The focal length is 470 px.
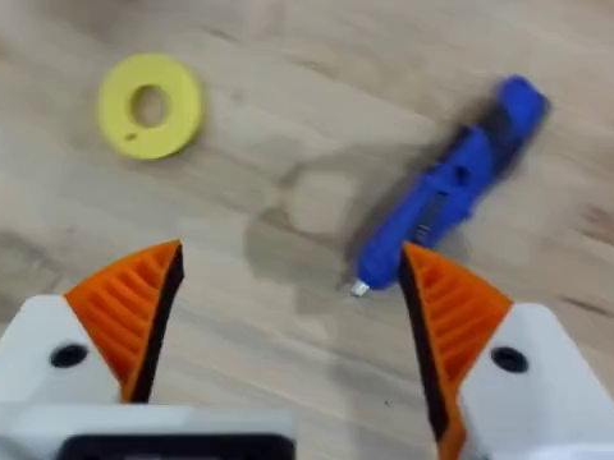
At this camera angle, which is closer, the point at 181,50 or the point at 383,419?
the point at 181,50

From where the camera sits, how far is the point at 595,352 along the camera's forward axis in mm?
438

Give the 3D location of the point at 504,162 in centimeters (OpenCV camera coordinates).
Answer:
(15.6, -5.4, 38.2)

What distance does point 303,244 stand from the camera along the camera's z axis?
0.431m

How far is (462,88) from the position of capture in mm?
418

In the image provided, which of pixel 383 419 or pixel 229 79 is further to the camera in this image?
pixel 383 419

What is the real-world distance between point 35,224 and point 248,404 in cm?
26.3

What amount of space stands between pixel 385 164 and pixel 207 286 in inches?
7.81

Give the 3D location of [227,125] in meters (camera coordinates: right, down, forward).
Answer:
(-0.072, -0.094, 0.415)

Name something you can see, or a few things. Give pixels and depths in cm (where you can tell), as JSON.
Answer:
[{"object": "ring", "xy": [150, 105]}, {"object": "screwdriver", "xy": [450, 179], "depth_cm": 37.8}]

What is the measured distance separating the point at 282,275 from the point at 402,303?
0.114 meters

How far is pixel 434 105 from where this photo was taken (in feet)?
1.375

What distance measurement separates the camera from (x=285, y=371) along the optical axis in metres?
0.447

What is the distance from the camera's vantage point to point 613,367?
1.449ft

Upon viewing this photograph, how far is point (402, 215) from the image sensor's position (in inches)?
15.11

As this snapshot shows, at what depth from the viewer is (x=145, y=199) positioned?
1.382 feet

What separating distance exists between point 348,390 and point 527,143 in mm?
278
